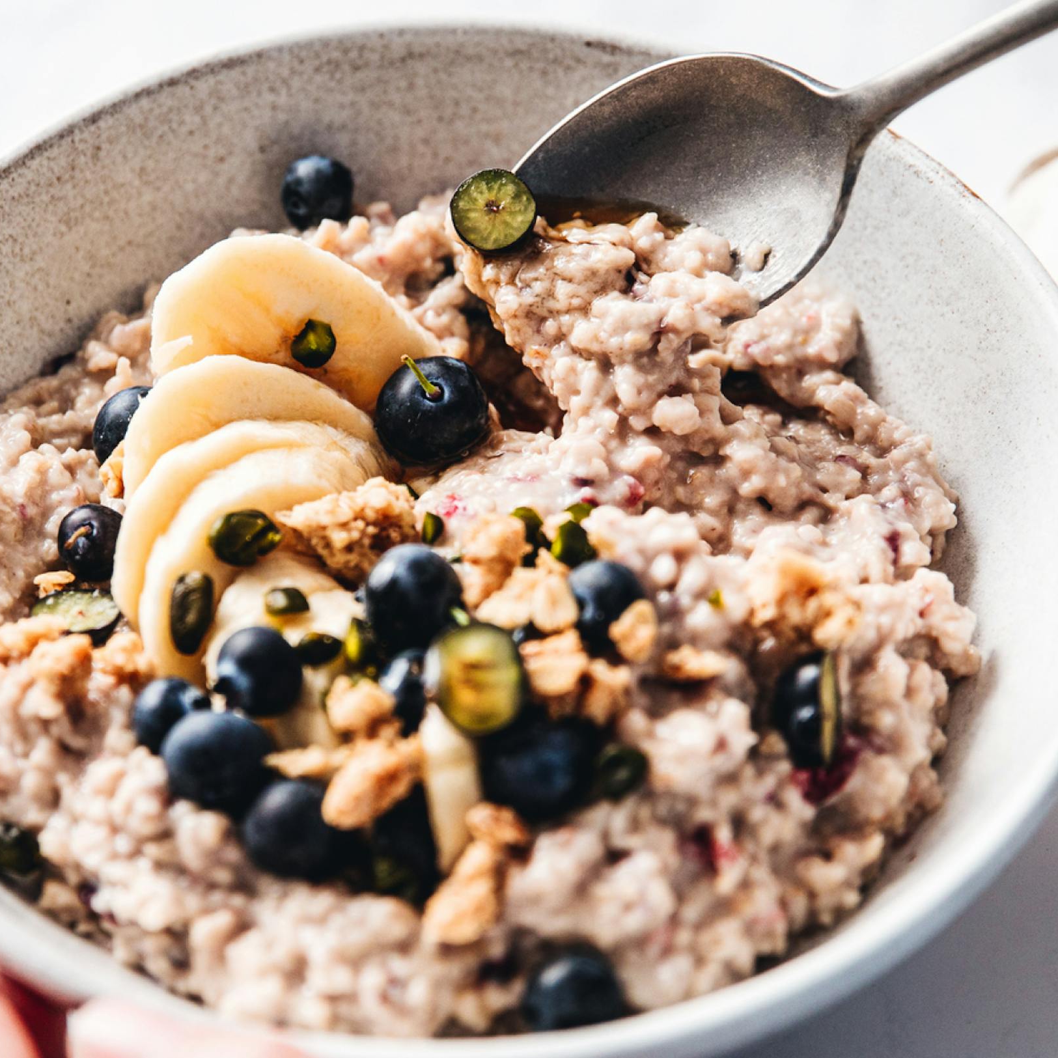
From this vantage point, how far off is the creamy oatmeal? Maybe 22cm.
How far does the banana slice near (276, 311) extend at its longest? That's around 4cm.
